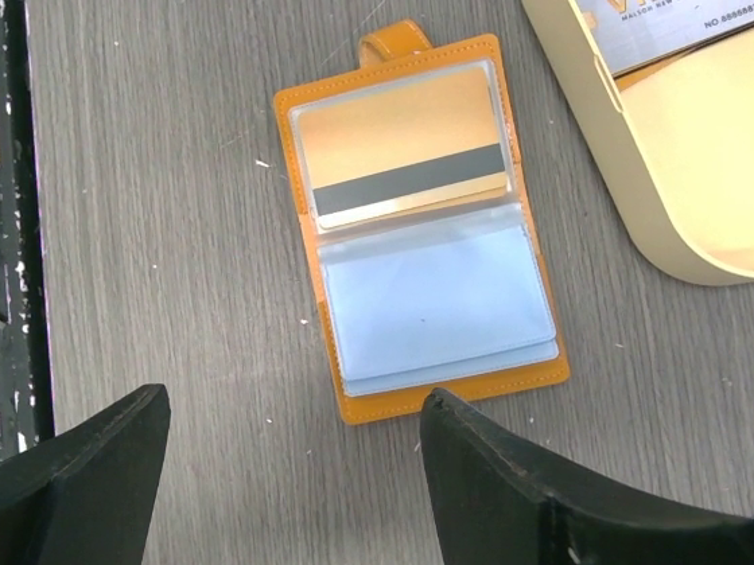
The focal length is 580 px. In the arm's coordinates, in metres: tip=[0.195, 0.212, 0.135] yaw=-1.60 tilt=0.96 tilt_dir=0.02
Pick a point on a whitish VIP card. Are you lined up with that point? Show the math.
Whitish VIP card: pixel (642, 30)
Spot straight below the gripper: (312, 390)
Gap right in the image ≈ 0.147 m
Gap up in the image ≈ 0.158 m
Image right, in the arm's axes = (cos(yaw), sin(yaw)) = (cos(-1.60), sin(-1.60)) = (-0.029, -1.000)
Image up, in the arm's axes = (-sin(yaw), cos(yaw)) = (1.000, -0.029)
Move = gap right * image right + gap up * image up = 0.147 * (-0.029, -1.000) + 0.158 * (1.000, -0.029) = (0.154, -0.152) m
Target = tip + move = (0.195, 0.212) + (0.154, -0.152) = (0.349, 0.060) m
Length of the move = sqrt(0.154^2 + (-0.152)^2) = 0.216 m
Lined up (within 0.02 m)? 0.216 >= 0.02, so no
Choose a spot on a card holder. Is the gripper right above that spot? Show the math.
Card holder: pixel (397, 128)
Spot straight below the gripper: (312, 390)
Gap right in the image ≈ 0.040 m
Gap up in the image ≈ 0.117 m
Image right, in the arm's axes = (cos(yaw), sin(yaw)) = (cos(-1.60), sin(-1.60)) = (-0.029, -1.000)
Image up, in the arm's axes = (-sin(yaw), cos(yaw)) = (1.000, -0.029)
Move = gap right * image right + gap up * image up = 0.040 * (-0.029, -1.000) + 0.117 * (1.000, -0.029) = (0.116, -0.043) m
Target = tip + move = (0.195, 0.212) + (0.116, -0.043) = (0.311, 0.169) m
Length of the move = sqrt(0.116^2 + (-0.043)^2) = 0.124 m
Lined up (within 0.02 m)? 0.124 >= 0.02, so no
